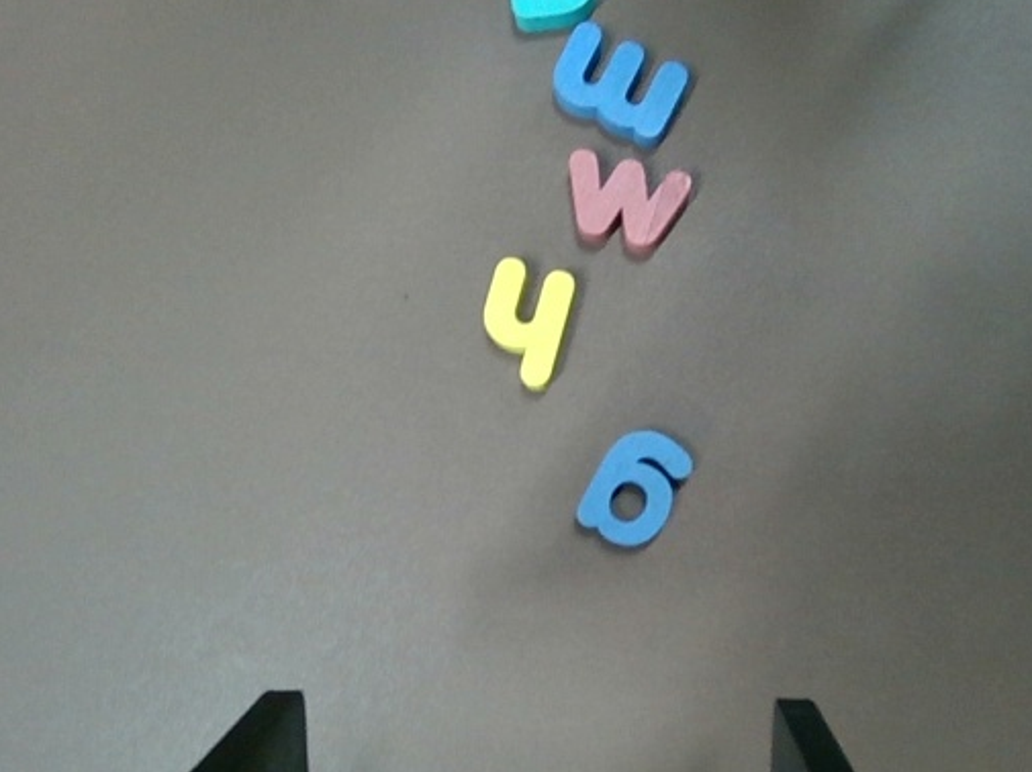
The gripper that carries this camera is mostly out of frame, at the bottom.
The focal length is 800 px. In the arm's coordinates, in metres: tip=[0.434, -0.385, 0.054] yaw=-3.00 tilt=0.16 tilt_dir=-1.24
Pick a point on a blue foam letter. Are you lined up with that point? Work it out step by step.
Blue foam letter: pixel (646, 460)
Where the gripper would land: (562, 671)
Offset right in the image: about 0.025 m
Offset up in the image: about 0.059 m
Image right, in the arm's axes = (cos(yaw), sin(yaw)) = (cos(-3.00), sin(-3.00)) = (-0.990, -0.141)
Image up, in the arm's axes = (-sin(yaw), cos(yaw)) = (0.141, -0.990)
Move = offset right * image right + offset up * image up = 0.025 * (-0.990, -0.141) + 0.059 * (0.141, -0.990) = (-0.016, -0.062) m
Goal = tip + move = (0.434, -0.385) + (-0.016, -0.062) = (0.418, -0.447) m
Distance to move = sqrt((-0.016)^2 + (-0.062)^2) = 0.064 m
Lined up (within 0.02 m)? 0.064 >= 0.02, so no
